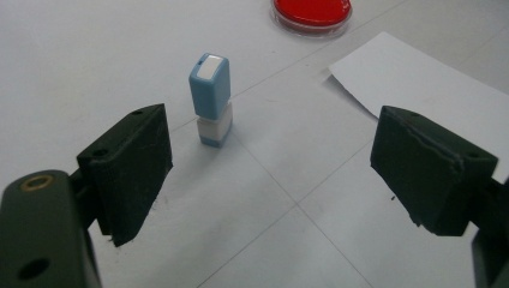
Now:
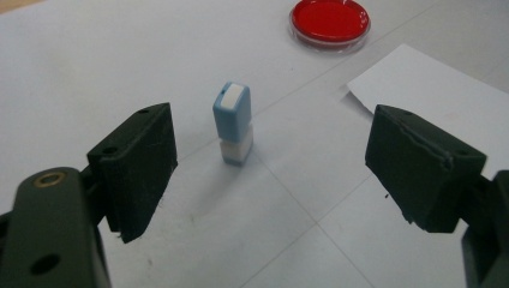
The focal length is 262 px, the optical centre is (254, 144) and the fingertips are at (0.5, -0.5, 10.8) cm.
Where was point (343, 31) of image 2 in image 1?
[326, 16]
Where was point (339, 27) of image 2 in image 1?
[321, 10]
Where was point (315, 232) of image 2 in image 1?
[295, 213]
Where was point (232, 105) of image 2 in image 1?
[209, 76]
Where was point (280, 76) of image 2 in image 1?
[261, 58]
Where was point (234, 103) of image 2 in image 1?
[212, 74]
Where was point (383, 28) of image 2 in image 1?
[364, 16]
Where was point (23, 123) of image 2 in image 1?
out of view
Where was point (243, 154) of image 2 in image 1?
[221, 133]
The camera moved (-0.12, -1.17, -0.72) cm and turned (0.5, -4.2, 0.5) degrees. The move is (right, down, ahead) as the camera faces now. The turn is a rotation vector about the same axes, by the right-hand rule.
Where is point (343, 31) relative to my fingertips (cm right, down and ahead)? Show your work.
Match in image 1: (326, 16)
Lens distortion: small
With the camera's turn undone = (326, 16) rotated by (-0.5, 4.2, -0.5) degrees = (346, 15)
Shift in y = 15 - 31 = -16 px
Pixels from centre = 15 - 144 = -129 px
Depth = (focal length * move down - pixels from centre * move ahead) / shift = (262 * (-1.17) - (-129) * (-0.72)) / (-16) = (-306.54 - 92.88) / (-16) = -399.42 / (-16) = 25.0 cm
Right of the camera = (x - centre x) * depth / focal length = (343 - 254) * 25.0 / 262 = 8.5 cm
Down from the camera = (y - centre y) * depth / focal length = (31 - 144) * 25.0 / 262 = -10.8 cm
Offset = (right, down, depth) - fingertips = (8.5, -10.8, 25.0) - (0.5, -0.5, 10.8) = (8.0, -10.3, 14.2) cm
Is that point where the fingertips would close? no
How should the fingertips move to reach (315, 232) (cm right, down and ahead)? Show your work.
Match in image 1: (295, 213)
Lens distortion: small
With the camera's turn undone = (295, 213) rotated by (-0.5, 4.2, -0.5) degrees = (316, 216)
Shift in y = 216 - 232 = -16 px
Pixels from centre = 216 - 144 = 72 px
Depth = (focal length * move down - pixels from centre * move ahead) / shift = (262 * (-1.17) - 72 * (-0.72)) / (-16) = (-306.54 - (-51.84)) / (-16) = -254.7 / (-16) = 15.9 cm
Right of the camera = (x - centre x) * depth / focal length = (315 - 254) * 15.9 / 262 = 3.7 cm
Down from the camera = (y - centre y) * depth / focal length = (232 - 144) * 15.9 / 262 = 5.3 cm
Offset = (right, down, depth) - fingertips = (3.7, 5.3, 15.9) - (0.5, -0.5, 10.8) = (3.2, 5.8, 5.1) cm
Is that point where the fingertips would close? no
